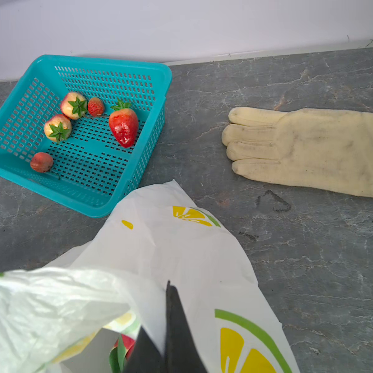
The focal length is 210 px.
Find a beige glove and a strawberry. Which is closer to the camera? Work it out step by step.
Beige glove: pixel (320, 152), depth ≈ 33.1 cm
Strawberry: pixel (123, 126), depth ≈ 41.4 cm
Depths: 33.1 < 41.4
Closer to the camera: beige glove
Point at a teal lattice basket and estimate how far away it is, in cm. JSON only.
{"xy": [16, 123], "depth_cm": 46.1}
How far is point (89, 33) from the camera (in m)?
0.498
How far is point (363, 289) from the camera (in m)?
0.266
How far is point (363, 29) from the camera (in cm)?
38.9
